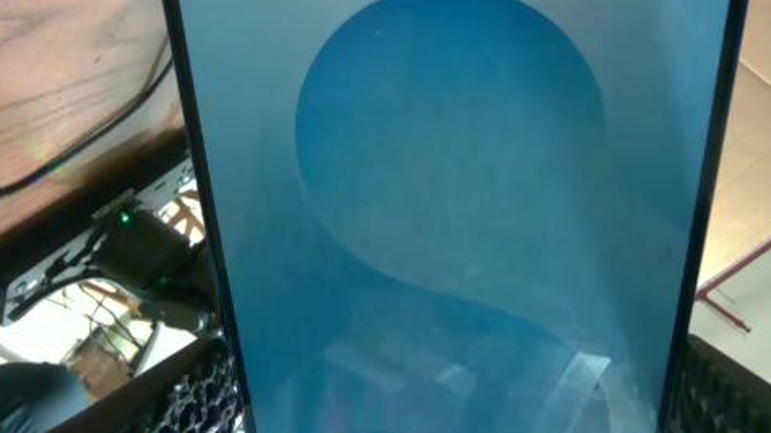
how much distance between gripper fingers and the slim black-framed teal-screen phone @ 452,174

3.8 centimetres

